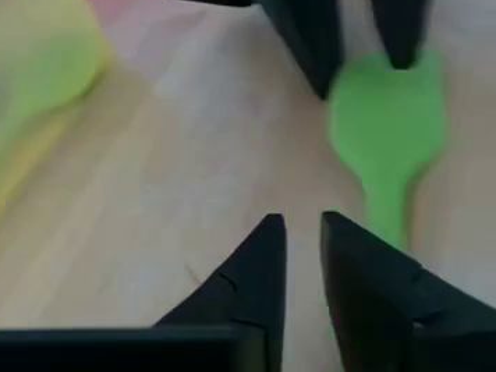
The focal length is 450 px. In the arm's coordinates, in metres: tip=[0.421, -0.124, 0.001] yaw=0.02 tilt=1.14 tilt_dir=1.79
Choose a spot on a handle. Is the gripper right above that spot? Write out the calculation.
Handle: at (389, 204)
Spot straight below the gripper: (319, 263)
Error right in the picture ≈ 0.021 m
Error up in the picture ≈ 0.011 m
Picture right, in the arm's axes = (cos(yaw), sin(yaw)) = (cos(0.02), sin(0.02)) = (1.000, 0.020)
Picture up, in the arm's axes = (-sin(yaw), cos(yaw)) = (-0.020, 1.000)
Move = error right * picture right + error up * picture up = 0.021 * (1.000, 0.020) + 0.011 * (-0.020, 1.000) = (0.021, 0.011) m
Goal = tip + move = (0.421, -0.124) + (0.021, 0.011) = (0.442, -0.113) m
Distance to move = sqrt(0.021^2 + 0.011^2) = 0.024 m
Lined up (within 0.02 m)? 0.024 >= 0.02, so no
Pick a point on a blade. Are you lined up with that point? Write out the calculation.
Blade: at (390, 119)
Spot straight below the gripper: (319, 263)
Error right in the picture ≈ 0.028 m
Error up in the picture ≈ 0.042 m
Picture right, in the arm's axes = (cos(yaw), sin(yaw)) = (cos(0.02), sin(0.02)) = (1.000, 0.020)
Picture up, in the arm's axes = (-sin(yaw), cos(yaw)) = (-0.020, 1.000)
Move = error right * picture right + error up * picture up = 0.028 * (1.000, 0.020) + 0.042 * (-0.020, 1.000) = (0.027, 0.043) m
Goal = tip + move = (0.421, -0.124) + (0.027, 0.043) = (0.448, -0.081) m
Distance to move = sqrt(0.027^2 + 0.043^2) = 0.051 m
Lined up (within 0.02 m)? 0.051 >= 0.02, so no
